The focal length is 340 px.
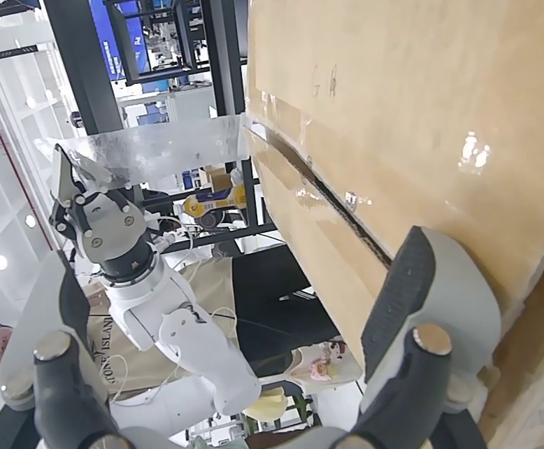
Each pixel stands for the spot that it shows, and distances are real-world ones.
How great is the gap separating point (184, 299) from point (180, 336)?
44 mm

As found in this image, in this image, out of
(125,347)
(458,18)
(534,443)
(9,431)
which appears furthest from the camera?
(125,347)

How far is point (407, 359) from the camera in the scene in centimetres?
7.2

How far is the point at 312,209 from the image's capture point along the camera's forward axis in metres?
0.21

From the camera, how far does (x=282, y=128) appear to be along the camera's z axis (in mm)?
246

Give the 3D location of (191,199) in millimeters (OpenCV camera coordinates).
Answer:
(-201, -52, 819)

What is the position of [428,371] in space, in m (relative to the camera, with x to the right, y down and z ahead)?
(0.031, 0.030, 0.070)

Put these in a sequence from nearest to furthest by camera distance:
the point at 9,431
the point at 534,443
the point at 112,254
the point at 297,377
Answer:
the point at 9,431, the point at 534,443, the point at 112,254, the point at 297,377

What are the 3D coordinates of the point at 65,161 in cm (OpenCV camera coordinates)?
(-17.8, -5.1, 27.6)

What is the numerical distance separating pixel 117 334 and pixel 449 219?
36.12 inches

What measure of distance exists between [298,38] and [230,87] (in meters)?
0.58

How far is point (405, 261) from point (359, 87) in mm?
80

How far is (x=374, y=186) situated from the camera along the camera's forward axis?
0.450 feet

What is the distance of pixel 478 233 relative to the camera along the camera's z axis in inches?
3.54

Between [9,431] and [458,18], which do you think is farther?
[458,18]

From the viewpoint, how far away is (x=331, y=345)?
1267 millimetres

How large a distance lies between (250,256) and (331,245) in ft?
2.69

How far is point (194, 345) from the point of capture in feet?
1.45

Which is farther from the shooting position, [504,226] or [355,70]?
[355,70]

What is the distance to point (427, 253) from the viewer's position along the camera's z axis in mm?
90

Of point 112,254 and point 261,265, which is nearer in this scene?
point 112,254

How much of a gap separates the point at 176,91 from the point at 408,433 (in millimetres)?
3578

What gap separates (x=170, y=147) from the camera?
32.3 cm
